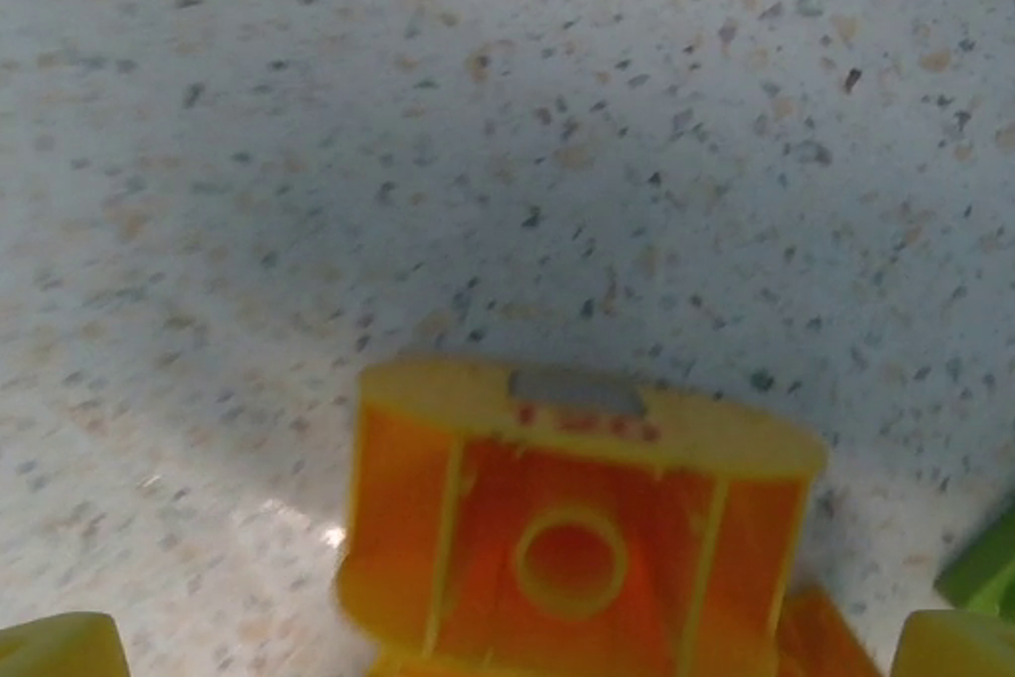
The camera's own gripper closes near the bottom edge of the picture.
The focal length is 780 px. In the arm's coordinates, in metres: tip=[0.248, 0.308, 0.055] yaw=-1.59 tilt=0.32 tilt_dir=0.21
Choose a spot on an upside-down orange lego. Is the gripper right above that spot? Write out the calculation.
Upside-down orange lego: pixel (582, 554)
Going straight down, the gripper lands at: (507, 649)
Gap right in the image ≈ 0.009 m
Gap up in the image ≈ 0.011 m
Image right, in the arm's axes = (cos(yaw), sin(yaw)) = (cos(-1.59), sin(-1.59)) = (-0.019, -1.000)
Image up, in the arm's axes = (-sin(yaw), cos(yaw)) = (1.000, -0.019)
Move = gap right · image right + gap up · image up = 0.009 · (-0.019, -1.000) + 0.011 · (1.000, -0.019) = (0.011, -0.009) m
Target = tip + move = (0.248, 0.308) + (0.011, -0.009) = (0.259, 0.299) m
Distance to move = √(0.011² + (-0.009)²) = 0.014 m
Lined up (within 0.02 m)? 0.014 < 0.02, so yes
